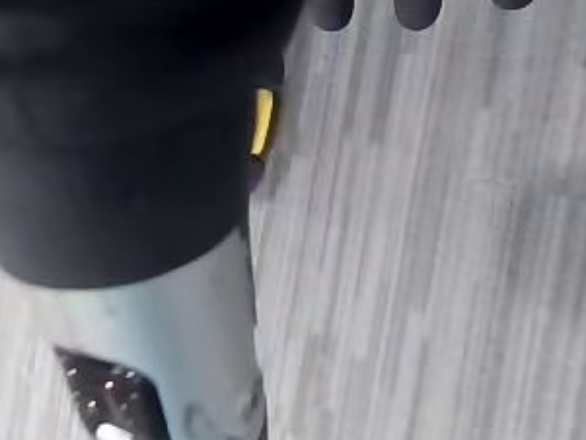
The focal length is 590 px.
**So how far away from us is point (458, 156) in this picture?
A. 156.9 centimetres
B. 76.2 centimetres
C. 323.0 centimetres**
B. 76.2 centimetres

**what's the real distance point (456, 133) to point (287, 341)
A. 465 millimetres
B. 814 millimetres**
A. 465 millimetres

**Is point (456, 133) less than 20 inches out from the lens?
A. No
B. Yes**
A. No

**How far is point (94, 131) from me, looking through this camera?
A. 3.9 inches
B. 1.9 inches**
B. 1.9 inches

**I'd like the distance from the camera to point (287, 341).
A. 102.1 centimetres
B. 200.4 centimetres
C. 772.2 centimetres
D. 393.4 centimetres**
A. 102.1 centimetres

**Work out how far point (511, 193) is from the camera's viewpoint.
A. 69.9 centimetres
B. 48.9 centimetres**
A. 69.9 centimetres

